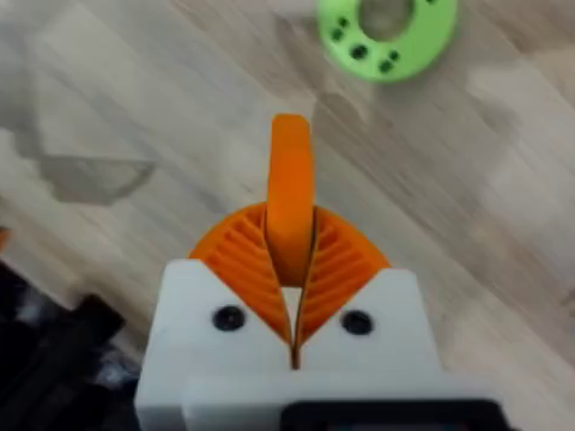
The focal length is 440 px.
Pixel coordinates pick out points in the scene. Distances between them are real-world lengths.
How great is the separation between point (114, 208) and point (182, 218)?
2.54 inches

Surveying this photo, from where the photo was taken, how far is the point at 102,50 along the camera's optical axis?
1.135 ft

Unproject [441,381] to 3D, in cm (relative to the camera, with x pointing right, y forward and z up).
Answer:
(3.8, 10.9, -4.1)

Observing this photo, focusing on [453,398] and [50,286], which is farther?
[50,286]

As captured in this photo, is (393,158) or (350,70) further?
(393,158)

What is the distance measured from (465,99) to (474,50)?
0.112 ft

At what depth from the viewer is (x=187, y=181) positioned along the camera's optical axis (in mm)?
378

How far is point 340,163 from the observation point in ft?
1.157

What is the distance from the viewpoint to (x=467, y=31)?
30.6 centimetres

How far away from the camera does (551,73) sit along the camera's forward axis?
308 millimetres

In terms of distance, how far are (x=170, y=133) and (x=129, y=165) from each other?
0.163 feet

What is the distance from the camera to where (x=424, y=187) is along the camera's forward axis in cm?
35.0

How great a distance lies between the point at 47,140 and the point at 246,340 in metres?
0.336

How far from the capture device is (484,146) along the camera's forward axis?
33.2 centimetres

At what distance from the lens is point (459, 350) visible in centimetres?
39.6

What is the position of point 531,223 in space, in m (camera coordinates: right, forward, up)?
(0.193, 0.348, -0.006)
